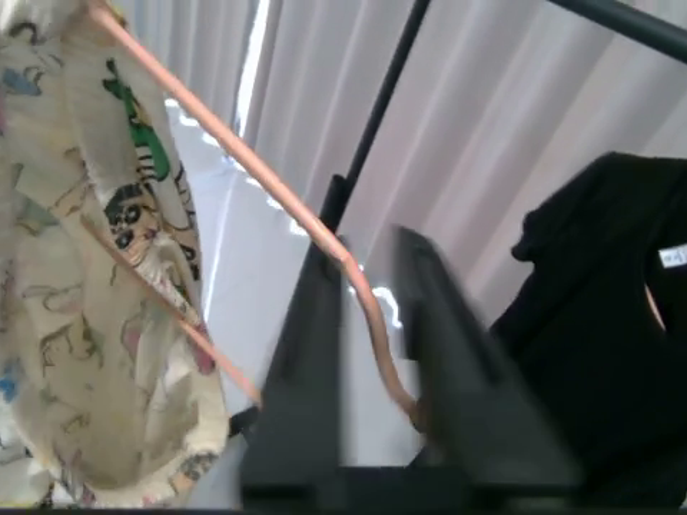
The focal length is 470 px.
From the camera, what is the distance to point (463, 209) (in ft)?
4.02

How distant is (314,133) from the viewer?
5.001 ft

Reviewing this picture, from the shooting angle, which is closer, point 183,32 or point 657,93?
point 657,93

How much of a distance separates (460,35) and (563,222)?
1.981 feet

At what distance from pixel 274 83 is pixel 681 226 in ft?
4.49

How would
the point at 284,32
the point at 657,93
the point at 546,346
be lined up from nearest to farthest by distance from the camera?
the point at 546,346
the point at 657,93
the point at 284,32

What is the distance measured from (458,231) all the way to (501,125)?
0.30 meters

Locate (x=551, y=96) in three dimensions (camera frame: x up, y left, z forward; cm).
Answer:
(34.0, -43.9, 97.8)

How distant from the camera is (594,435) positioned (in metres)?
0.51

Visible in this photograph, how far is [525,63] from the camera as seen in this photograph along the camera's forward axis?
3.268ft

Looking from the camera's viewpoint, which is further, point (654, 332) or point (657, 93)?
point (657, 93)

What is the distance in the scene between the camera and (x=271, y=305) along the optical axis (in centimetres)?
151.8

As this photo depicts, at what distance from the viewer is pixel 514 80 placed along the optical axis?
1025 millimetres

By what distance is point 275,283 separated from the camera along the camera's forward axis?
1586 mm

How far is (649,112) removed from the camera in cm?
86.9

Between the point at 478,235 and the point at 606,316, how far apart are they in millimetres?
685

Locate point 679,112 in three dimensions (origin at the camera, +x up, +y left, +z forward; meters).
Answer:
(0.263, -0.608, 0.841)

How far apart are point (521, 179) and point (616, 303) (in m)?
0.61

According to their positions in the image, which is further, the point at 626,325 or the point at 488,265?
the point at 488,265

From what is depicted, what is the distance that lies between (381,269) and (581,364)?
1.00m

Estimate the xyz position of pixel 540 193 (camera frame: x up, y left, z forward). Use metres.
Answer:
(0.147, -0.451, 1.067)

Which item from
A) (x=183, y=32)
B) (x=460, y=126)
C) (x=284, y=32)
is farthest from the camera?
(x=183, y=32)

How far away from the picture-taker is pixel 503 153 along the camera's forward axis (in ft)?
3.59
